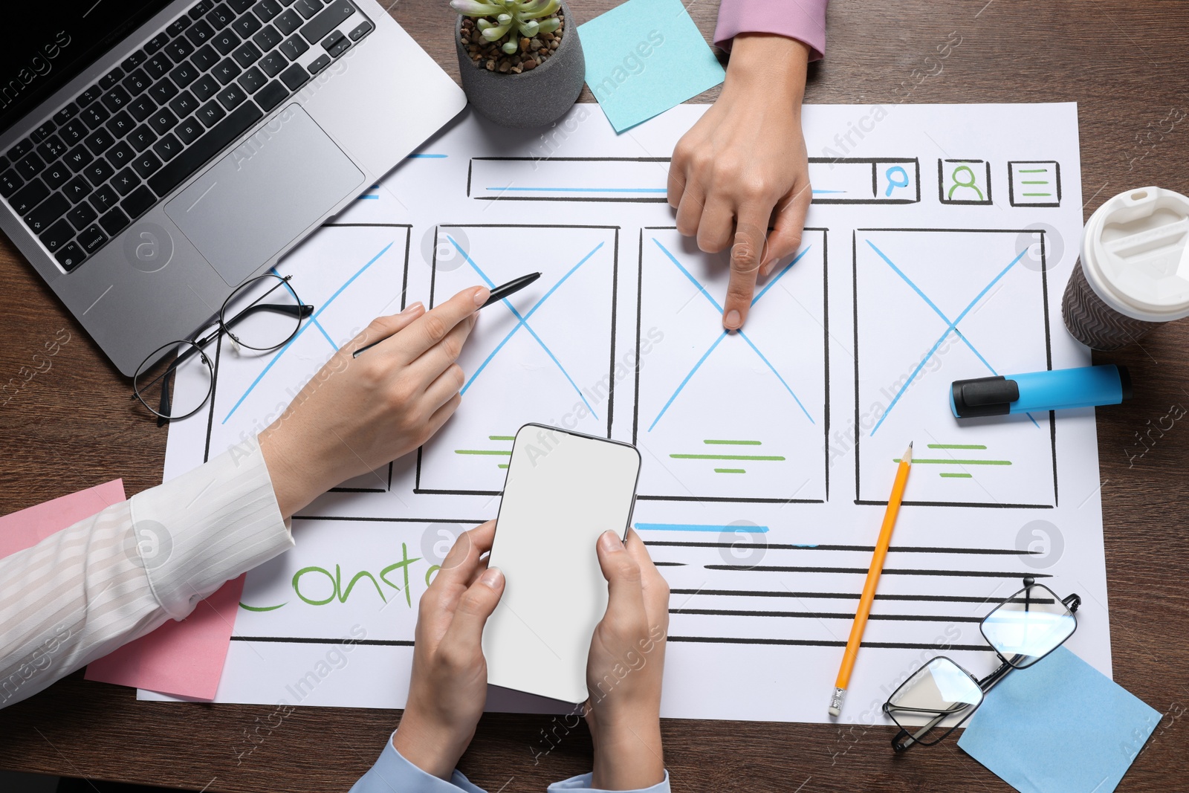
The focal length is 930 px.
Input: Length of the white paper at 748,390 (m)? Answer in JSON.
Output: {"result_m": 0.588}
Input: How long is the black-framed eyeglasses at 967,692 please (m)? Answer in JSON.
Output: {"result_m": 0.137}
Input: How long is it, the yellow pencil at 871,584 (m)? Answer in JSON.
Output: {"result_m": 0.171}
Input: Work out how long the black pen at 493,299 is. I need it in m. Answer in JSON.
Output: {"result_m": 0.132}
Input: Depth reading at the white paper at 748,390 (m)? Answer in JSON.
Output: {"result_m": 0.595}
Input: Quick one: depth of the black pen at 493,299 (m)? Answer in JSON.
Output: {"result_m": 0.604}
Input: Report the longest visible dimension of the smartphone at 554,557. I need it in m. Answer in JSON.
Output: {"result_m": 0.155}
